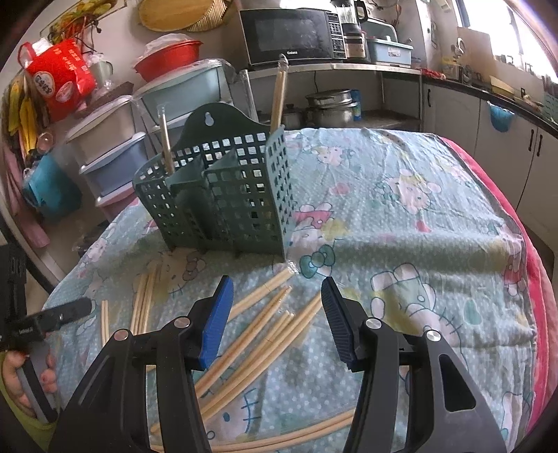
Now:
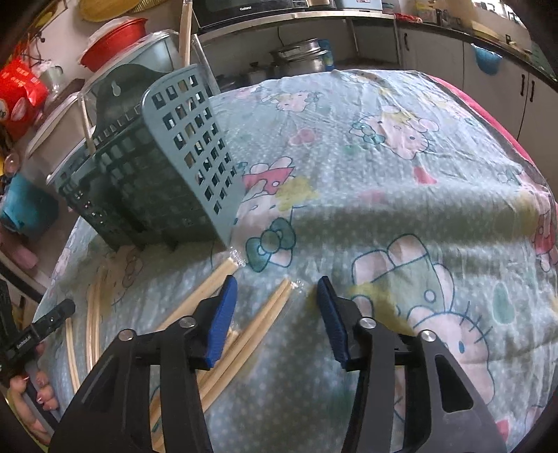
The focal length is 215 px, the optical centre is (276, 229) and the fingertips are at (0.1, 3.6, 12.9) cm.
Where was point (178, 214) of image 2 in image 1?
[255, 231]
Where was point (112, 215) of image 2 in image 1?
[189, 220]
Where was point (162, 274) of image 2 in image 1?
[227, 273]
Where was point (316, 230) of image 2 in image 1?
[349, 255]
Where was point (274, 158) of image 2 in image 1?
[318, 202]
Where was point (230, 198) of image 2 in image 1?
[289, 226]
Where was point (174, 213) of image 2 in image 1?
[252, 230]
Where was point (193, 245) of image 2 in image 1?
[255, 256]
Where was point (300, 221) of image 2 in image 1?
[339, 248]
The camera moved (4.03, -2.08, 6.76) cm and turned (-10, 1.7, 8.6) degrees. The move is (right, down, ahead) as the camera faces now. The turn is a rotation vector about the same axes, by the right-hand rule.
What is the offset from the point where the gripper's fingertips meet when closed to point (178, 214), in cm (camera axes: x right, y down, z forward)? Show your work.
Match in image 1: (255, 231)
Lens distortion: too large to triangulate
Depth by eye ≈ 14.0 cm
Right of the camera ≈ -7.0 cm
Down from the camera ≈ -1.0 cm
From the fingertips = (right, down, depth) − fingertips = (-7.0, -1.0, 14.0) − (0.1, 3.6, 12.9) = (-7.1, -4.6, 1.1) cm
Would closing now pinch that exact spot? no
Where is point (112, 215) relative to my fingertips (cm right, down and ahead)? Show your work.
Match in image 1: (189, 220)
Lens distortion: too large to triangulate
Depth by eye ≈ 15.0 cm
Right of the camera ≈ -14.7 cm
Down from the camera ≈ -1.2 cm
From the fingertips = (right, down, depth) − fingertips = (-14.7, -1.2, 15.0) − (0.1, 3.6, 12.9) = (-14.8, -4.8, 2.1) cm
Would closing now pinch that exact spot? no
